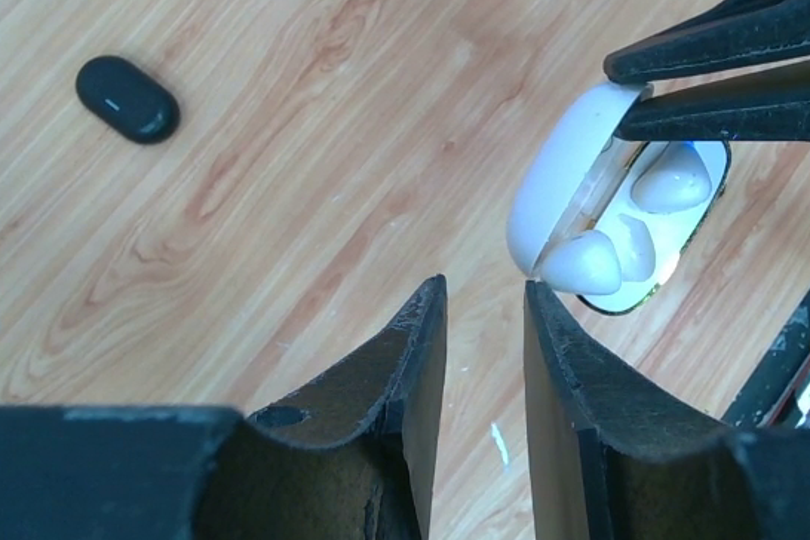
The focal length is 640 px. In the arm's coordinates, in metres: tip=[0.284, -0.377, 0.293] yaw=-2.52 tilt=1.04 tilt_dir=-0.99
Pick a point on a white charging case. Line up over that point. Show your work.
White charging case: at (573, 198)
Going straight down, the gripper lands at: (450, 304)
Gap right in the image ≈ 0.017 m
Gap up in the image ≈ 0.021 m
Image right, in the arm's axes = (cos(yaw), sin(yaw)) = (cos(-2.52), sin(-2.52)) = (-0.813, -0.582)
Image up, in the arm's axes = (-sin(yaw), cos(yaw)) = (0.582, -0.813)
Move = gap right · image right + gap up · image up = 0.017 · (-0.813, -0.582) + 0.021 · (0.582, -0.813) = (-0.002, -0.027) m
Goal = tip + move = (0.284, -0.377) + (-0.002, -0.027) = (0.282, -0.404) m
Distance to move = √((-0.002)² + (-0.027)²) = 0.027 m
Lined up already (within 0.02 m)? 0.027 ≥ 0.02, so no
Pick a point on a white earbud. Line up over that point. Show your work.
White earbud: at (674, 186)
Going straight down, the gripper lands at: (450, 304)
Gap right in the image ≈ 0.043 m
Gap up in the image ≈ 0.026 m
Image right, in the arm's axes = (cos(yaw), sin(yaw)) = (cos(-2.52), sin(-2.52)) = (-0.813, -0.582)
Image up, in the arm's axes = (-sin(yaw), cos(yaw)) = (0.582, -0.813)
Move = gap right · image right + gap up · image up = 0.043 · (-0.813, -0.582) + 0.026 · (0.582, -0.813) = (-0.020, -0.046) m
Goal = tip + move = (0.284, -0.377) + (-0.020, -0.046) = (0.264, -0.423) m
Distance to move = √((-0.020)² + (-0.046)²) = 0.050 m
Lined up already (within 0.02 m)? 0.050 ≥ 0.02, so no
